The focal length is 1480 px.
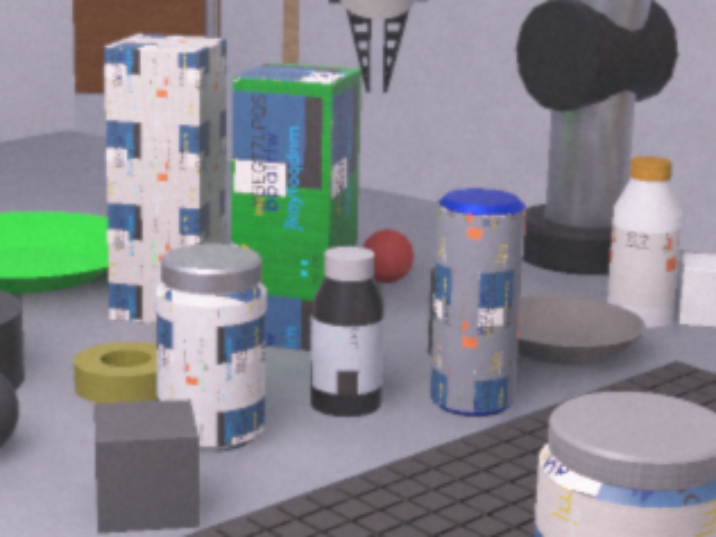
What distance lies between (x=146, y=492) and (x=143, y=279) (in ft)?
1.089

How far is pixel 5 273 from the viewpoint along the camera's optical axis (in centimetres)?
117.0

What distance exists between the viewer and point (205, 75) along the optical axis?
1030 millimetres

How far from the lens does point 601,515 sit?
619mm

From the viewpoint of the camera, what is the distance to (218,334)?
829mm

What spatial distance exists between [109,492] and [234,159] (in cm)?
31.5

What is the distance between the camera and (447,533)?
2.378ft

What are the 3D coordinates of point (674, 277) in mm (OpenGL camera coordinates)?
(234, -7, -1092)

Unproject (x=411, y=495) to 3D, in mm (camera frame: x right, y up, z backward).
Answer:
(27, -116, -766)

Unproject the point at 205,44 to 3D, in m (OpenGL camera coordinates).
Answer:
(-0.108, 0.158, -1.047)

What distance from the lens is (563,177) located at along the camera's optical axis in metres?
1.228

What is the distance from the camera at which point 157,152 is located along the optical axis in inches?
40.78

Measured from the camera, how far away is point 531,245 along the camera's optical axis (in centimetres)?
123.4

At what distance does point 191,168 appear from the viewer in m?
1.034
